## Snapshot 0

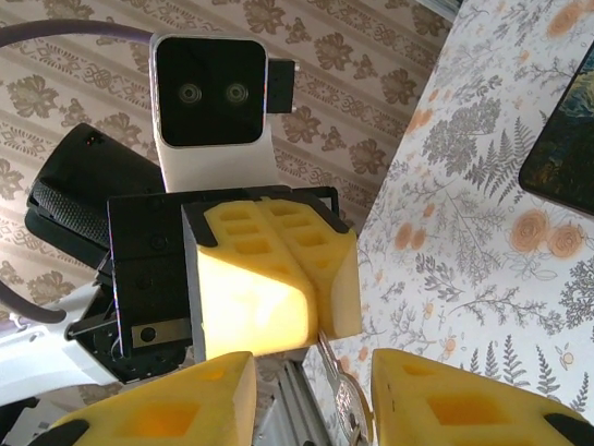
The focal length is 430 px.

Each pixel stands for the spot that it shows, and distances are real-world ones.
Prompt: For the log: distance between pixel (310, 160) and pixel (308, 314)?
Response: 67 centimetres

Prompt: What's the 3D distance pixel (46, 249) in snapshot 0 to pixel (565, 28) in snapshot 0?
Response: 78 centimetres

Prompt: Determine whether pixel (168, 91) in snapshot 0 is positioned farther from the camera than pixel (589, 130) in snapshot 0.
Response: no

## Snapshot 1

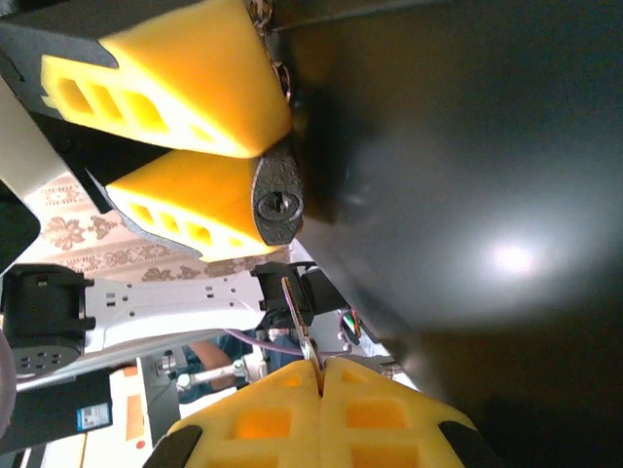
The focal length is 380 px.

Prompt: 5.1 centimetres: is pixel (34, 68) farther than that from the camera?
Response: yes

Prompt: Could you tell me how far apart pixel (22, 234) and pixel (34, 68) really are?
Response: 6 centimetres

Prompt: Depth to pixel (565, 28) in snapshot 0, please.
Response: 42 centimetres

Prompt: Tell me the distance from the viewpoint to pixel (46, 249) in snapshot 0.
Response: 71 centimetres

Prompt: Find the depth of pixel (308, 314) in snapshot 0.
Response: 11 centimetres

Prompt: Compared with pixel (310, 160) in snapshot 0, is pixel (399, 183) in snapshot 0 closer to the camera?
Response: yes

